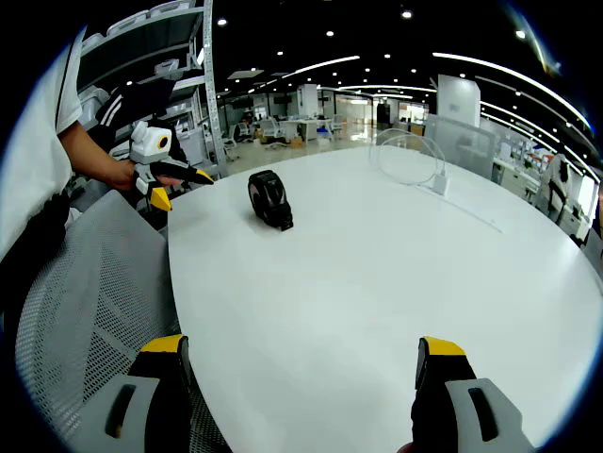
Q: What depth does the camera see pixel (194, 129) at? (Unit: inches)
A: Approx. 39.3 inches.
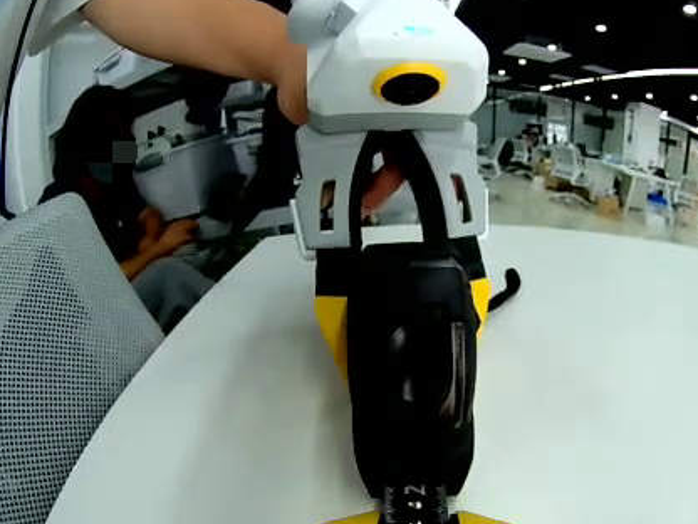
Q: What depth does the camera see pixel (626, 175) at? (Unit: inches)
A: Approx. 133.4 inches.
